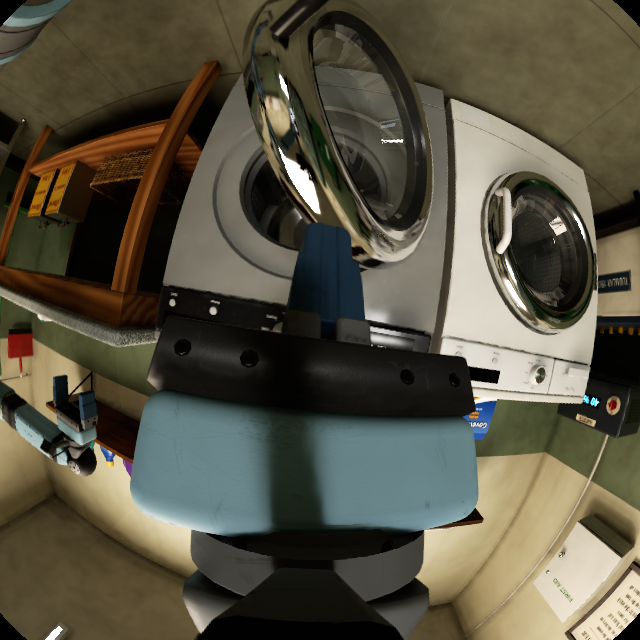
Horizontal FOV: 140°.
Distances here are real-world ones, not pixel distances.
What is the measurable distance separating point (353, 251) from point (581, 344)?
0.792 meters

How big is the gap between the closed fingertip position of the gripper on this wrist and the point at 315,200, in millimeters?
102

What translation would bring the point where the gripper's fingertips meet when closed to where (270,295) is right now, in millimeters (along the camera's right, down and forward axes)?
(-97, -15, 379)

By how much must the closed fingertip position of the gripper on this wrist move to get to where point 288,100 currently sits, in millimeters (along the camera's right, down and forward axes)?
(-24, -131, 19)

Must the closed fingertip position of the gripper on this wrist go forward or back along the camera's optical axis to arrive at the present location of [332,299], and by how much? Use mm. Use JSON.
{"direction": "back", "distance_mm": 39}

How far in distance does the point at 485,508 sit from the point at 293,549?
180.0 centimetres

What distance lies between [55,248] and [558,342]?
272.7 centimetres

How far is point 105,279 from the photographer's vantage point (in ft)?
3.715

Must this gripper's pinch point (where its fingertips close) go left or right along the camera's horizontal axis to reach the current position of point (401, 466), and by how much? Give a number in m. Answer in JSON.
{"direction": "right", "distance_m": 0.020}

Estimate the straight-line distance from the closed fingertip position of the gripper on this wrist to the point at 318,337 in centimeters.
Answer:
6.3

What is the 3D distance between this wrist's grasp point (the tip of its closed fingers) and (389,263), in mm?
213

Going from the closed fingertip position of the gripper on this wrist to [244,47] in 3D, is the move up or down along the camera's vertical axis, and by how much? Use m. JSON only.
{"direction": "up", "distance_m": 0.196}

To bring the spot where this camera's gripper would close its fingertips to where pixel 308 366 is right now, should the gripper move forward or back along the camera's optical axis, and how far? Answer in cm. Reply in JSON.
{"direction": "back", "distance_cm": 6.2}

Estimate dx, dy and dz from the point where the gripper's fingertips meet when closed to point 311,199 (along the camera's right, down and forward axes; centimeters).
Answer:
(-0.7, -6.8, 7.6)

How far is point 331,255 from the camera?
3.94 inches

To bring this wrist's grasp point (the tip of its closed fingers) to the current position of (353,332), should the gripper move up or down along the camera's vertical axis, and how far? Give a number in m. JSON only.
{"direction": "down", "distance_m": 0.037}

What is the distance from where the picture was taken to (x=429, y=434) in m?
0.061

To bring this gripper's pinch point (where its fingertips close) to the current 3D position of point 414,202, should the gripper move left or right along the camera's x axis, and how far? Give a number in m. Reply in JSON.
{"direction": "right", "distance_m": 0.163}

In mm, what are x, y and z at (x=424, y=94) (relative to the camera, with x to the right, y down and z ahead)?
(291, -627, 494)

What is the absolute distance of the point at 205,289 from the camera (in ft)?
1.675
